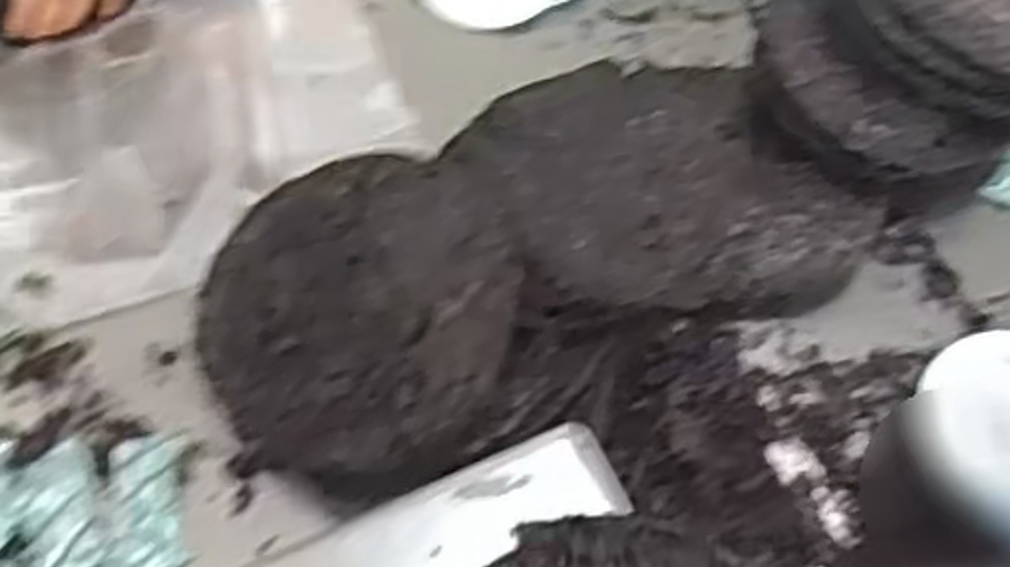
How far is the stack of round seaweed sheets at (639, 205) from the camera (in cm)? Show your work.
Opposite edges: (483, 191), (884, 208)
Actual size ≈ 27.2 cm
Size in pixels = √((884 − 483)² + (208 − 191)²) = 401 px
Focal length ≈ 1240 px
Depth = focal length × actual size ÷ size in pixels = 1240 × 27.2 ÷ 401 = 84.1 cm
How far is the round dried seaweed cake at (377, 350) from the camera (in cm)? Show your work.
Opposite edges: (359, 155), (357, 505)
Actual size ≈ 21.6 cm
Size in pixels = √((359 − 357)² + (505 − 155)²) = 350 px
Depth = focal length × actual size ÷ size in pixels = 1240 × 21.6 ÷ 350 = 76.5 cm
